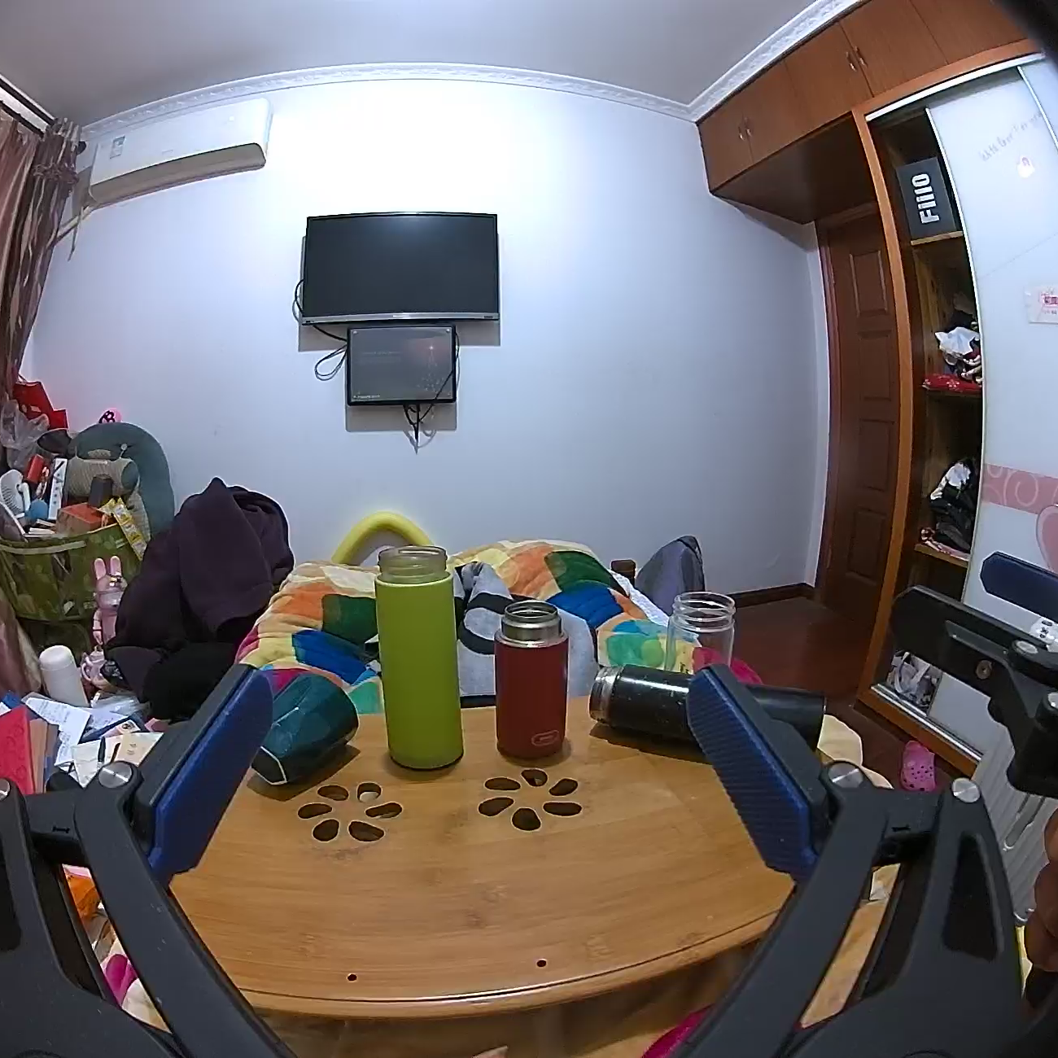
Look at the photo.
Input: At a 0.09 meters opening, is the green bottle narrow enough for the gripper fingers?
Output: yes
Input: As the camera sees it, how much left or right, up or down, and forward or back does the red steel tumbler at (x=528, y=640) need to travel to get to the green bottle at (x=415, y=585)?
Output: left by 0.085 meters, up by 0.047 meters and back by 0.024 meters
